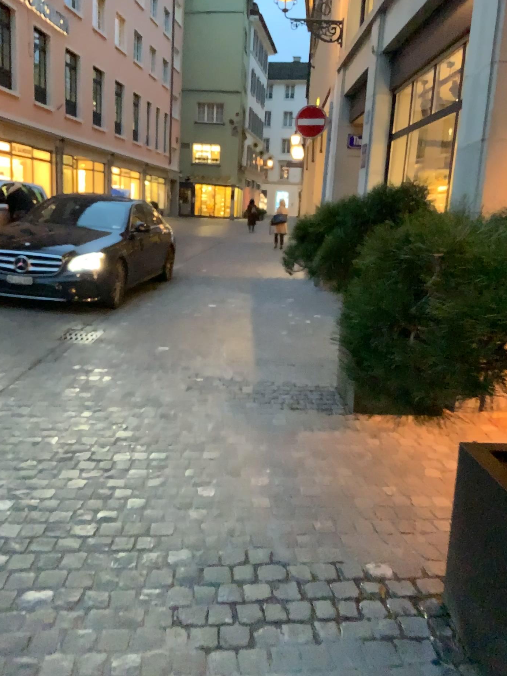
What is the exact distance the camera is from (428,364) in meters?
1.31

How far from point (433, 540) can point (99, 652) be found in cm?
136

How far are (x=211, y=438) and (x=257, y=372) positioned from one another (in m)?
1.37

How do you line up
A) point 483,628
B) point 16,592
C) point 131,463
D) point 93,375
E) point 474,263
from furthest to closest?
1. point 93,375
2. point 131,463
3. point 16,592
4. point 483,628
5. point 474,263

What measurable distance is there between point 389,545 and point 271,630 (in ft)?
2.27

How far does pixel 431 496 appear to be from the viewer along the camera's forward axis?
2.74 metres

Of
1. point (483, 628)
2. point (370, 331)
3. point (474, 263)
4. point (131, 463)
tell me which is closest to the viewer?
point (474, 263)

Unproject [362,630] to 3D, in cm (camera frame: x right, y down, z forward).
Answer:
(35, 93, 188)

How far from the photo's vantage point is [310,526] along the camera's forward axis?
97.8 inches

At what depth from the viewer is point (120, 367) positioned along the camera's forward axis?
482 cm

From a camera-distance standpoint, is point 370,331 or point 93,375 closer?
point 370,331

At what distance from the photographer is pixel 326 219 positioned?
3.86 m

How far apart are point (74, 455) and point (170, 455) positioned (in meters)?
0.50

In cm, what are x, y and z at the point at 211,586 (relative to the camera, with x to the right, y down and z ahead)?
(-15, 87, 207)

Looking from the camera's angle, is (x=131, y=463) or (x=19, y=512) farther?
(x=131, y=463)

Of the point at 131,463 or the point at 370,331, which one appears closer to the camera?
the point at 370,331

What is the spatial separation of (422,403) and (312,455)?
1.77m

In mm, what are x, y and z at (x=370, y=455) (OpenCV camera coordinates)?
(635, 635, 3204)

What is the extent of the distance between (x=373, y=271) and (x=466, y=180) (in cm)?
270

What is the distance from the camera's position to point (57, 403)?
3.92 meters

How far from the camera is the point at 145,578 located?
82.8 inches

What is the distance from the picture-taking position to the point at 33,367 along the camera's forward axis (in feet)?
15.6

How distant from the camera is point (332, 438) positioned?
3.43 m
